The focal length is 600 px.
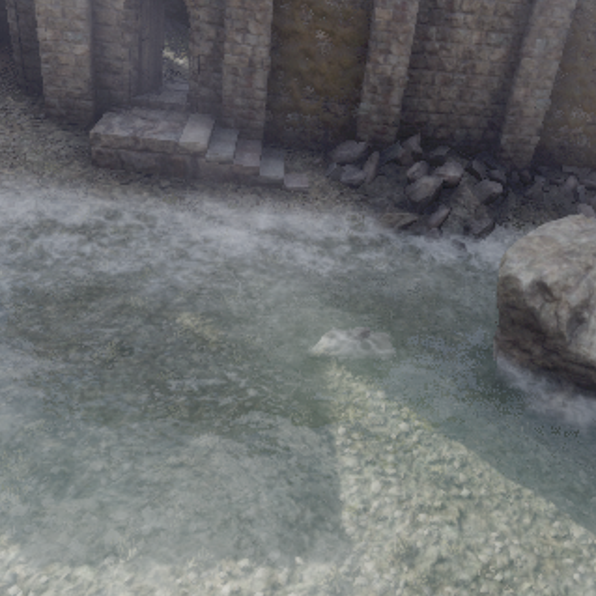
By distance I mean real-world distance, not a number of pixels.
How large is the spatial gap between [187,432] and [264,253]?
226 inches

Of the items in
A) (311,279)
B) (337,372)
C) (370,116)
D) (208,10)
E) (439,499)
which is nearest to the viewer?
(439,499)

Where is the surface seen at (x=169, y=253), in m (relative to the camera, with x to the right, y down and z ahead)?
(-3.07, -1.21, 15.71)

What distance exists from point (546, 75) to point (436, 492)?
13783mm

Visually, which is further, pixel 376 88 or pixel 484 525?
pixel 376 88

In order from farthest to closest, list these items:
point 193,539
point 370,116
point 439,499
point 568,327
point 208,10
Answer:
point 370,116, point 208,10, point 568,327, point 439,499, point 193,539

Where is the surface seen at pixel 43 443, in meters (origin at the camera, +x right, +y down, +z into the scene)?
(-4.06, 2.30, 11.39)

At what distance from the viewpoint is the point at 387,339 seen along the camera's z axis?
13.8m

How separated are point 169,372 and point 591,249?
31.2ft

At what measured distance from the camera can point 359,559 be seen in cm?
1001

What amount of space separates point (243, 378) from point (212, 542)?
3.48 m

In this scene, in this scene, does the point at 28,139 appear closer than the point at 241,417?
No

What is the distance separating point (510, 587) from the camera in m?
9.66

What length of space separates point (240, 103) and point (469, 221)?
7.98 meters

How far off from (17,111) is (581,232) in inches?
652

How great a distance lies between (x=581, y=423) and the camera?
40.8 feet

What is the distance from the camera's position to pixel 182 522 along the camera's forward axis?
1040 cm

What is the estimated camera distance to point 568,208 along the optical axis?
1922 cm

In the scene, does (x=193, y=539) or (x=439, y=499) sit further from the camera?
(x=439, y=499)

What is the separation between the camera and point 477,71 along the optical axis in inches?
713

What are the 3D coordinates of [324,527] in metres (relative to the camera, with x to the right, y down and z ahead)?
(0.53, 3.65, 10.42)

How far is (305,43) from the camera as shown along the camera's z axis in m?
17.7

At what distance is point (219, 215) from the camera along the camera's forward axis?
1701 cm
